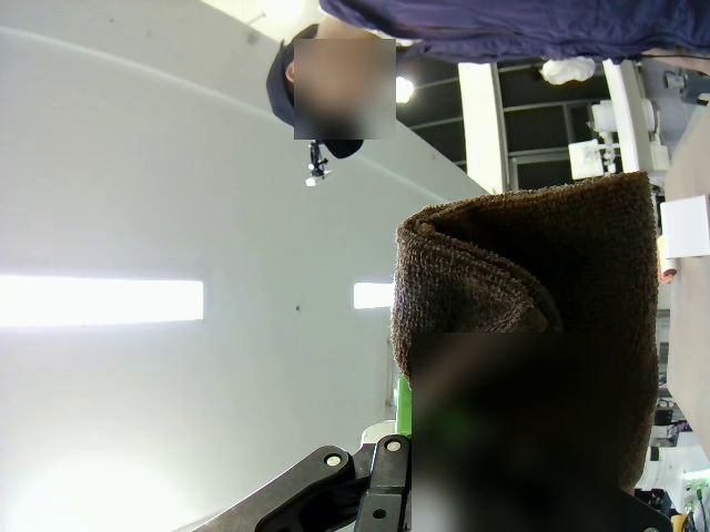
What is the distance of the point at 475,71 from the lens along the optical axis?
5.795 metres

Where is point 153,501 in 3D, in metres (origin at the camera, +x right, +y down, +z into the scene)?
(-0.843, 0.966, 1.419)

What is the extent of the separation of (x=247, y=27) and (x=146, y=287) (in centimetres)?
145.6

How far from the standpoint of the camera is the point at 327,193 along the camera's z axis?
2447 millimetres

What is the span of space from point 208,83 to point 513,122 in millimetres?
5569

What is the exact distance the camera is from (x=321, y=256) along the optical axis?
7.852ft

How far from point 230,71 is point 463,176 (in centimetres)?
324.7

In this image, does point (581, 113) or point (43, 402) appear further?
point (581, 113)

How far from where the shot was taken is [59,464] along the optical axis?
3.623 feet

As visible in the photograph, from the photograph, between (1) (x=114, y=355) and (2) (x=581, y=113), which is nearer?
(1) (x=114, y=355)

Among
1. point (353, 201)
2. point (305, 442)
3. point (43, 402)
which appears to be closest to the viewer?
point (43, 402)

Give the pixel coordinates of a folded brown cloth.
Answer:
(531, 309)

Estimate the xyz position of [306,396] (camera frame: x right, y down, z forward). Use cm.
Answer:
(-24.5, 68.7, 227.1)

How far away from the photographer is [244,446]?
188.3 cm

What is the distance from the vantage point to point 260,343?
2.004 meters

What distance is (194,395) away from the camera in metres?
1.660

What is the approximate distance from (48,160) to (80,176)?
0.151m

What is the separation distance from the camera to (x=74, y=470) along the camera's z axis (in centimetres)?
115.3
